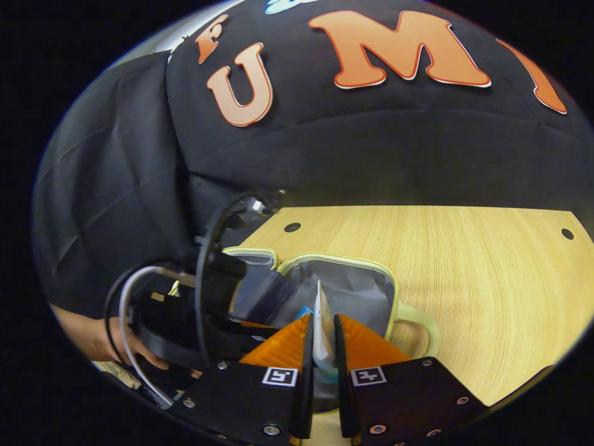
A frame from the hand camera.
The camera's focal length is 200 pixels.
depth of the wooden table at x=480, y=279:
8.8 inches
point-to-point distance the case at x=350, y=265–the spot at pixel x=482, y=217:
15.7 inches
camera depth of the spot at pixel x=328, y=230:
20.8 inches
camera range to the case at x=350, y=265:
12.0 inches
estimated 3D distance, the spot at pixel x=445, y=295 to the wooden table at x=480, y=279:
3.3 inches
